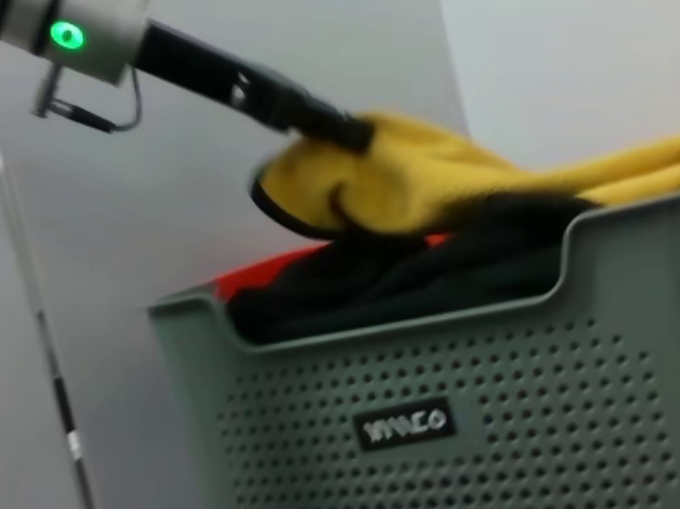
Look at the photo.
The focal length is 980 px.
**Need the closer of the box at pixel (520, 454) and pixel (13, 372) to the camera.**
The box at pixel (520, 454) sits closer.

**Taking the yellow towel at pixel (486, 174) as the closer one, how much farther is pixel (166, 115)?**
Roughly 23.3 cm farther from the camera.

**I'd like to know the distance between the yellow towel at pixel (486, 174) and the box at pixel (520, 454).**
Around 15.4 cm.

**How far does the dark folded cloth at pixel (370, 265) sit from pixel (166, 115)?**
Around 29.3 cm.

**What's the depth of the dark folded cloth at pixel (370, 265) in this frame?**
Roughly 56.1 cm from the viewpoint.

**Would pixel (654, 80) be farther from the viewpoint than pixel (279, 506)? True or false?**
True.

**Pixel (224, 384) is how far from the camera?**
56.1 cm or so.

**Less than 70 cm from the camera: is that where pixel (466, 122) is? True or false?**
False.

